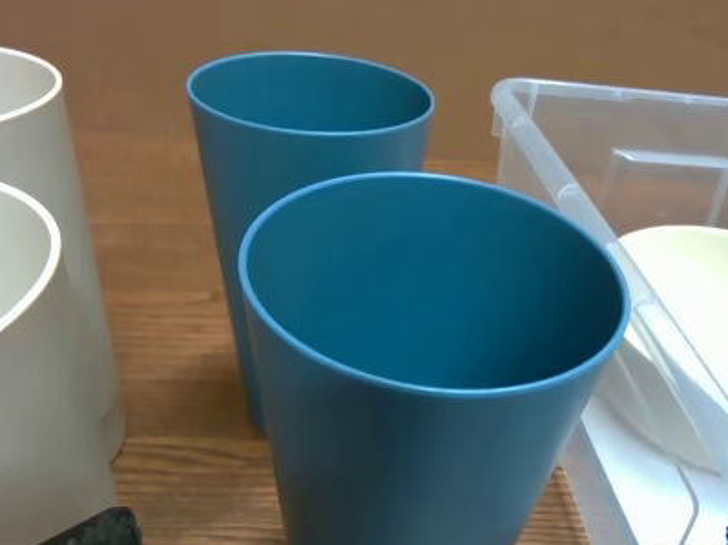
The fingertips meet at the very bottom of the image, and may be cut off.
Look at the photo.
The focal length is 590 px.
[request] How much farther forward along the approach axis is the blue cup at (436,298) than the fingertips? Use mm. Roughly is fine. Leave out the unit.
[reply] 111
